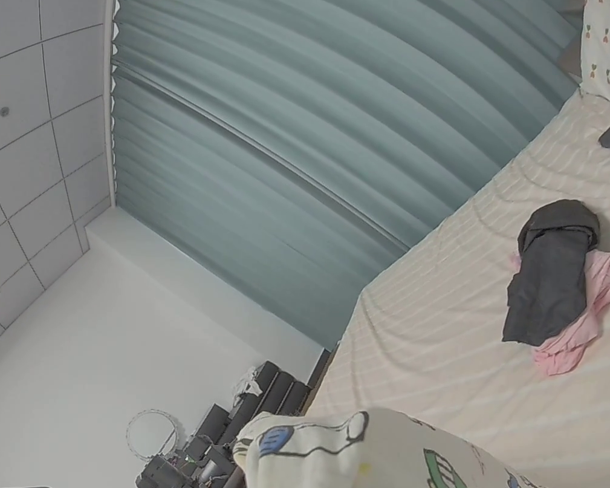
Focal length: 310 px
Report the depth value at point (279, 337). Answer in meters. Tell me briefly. Somewhere near 3.10 meters.
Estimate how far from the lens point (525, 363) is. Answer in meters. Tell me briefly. Around 0.56 meters.
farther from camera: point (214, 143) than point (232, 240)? No.
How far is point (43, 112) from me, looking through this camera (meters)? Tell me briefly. 1.71 meters, roughly.
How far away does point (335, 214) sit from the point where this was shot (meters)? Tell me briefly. I'd estimate 2.13 meters.
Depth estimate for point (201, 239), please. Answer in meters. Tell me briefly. Close to 2.94 meters.
